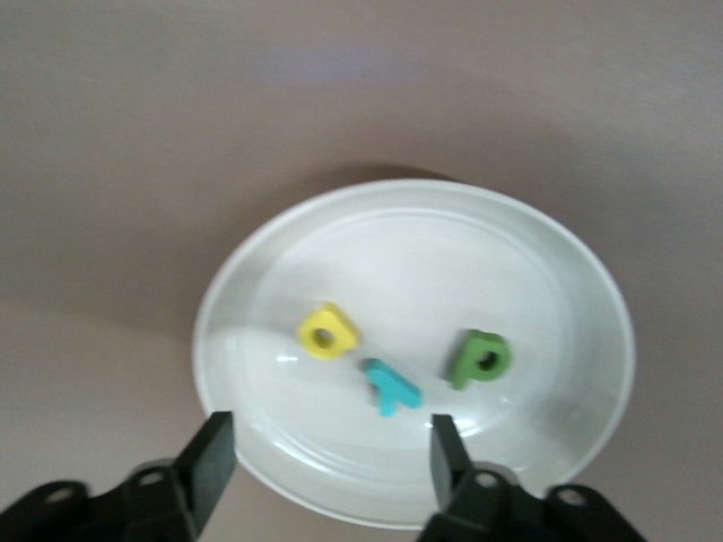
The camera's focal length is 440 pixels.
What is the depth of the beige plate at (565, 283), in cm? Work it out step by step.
Actual span ~ 19.5 cm
Edges: (204, 409), (618, 291)
Span in the image = sqrt((618 - 204)**2 + (409 - 291)**2) = 430 px
Depth = focal length * actual span / span in the image = 440 * 19.5 / 430 = 20.0 cm
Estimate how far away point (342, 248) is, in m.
0.19
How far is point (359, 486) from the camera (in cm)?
25.0
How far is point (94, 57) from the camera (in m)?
0.17
